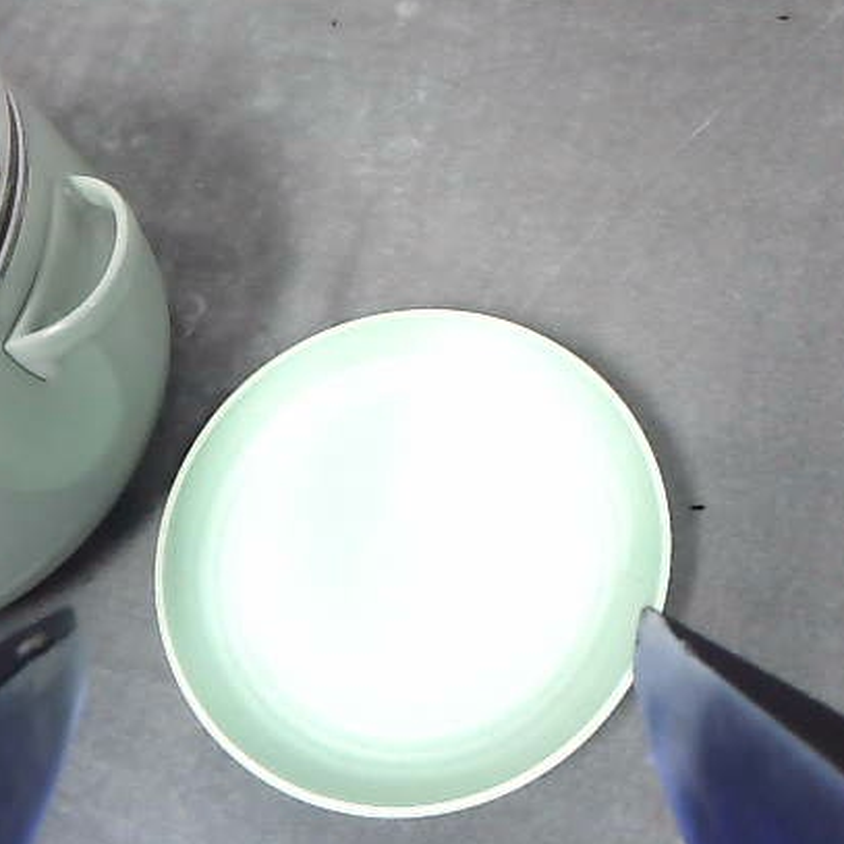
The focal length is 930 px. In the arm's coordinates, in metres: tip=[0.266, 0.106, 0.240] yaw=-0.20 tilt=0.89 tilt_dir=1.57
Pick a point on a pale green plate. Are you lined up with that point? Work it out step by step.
Pale green plate: at (415, 536)
Going straight down, the gripper lands at: (501, 826)
Gap right in the image ≈ -0.026 m
Gap up in the image ≈ 0.109 m
Image right, in the arm's axes = (cos(yaw), sin(yaw)) = (cos(-0.20), sin(-0.20)) = (0.980, -0.199)
Image up, in the arm's axes = (-sin(yaw), cos(yaw)) = (0.199, 0.980)
Move = gap right × image right + gap up × image up = -0.026 × (0.980, -0.199) + 0.109 × (0.199, 0.980) = (-0.004, 0.112) m
Goal = tip + move = (0.266, 0.106) + (-0.004, 0.112) = (0.262, 0.218) m
Distance to move = √((-0.004)² + 0.112²) = 0.112 m
Lined up (within 0.02 m)? 0.112 ≥ 0.02, so no
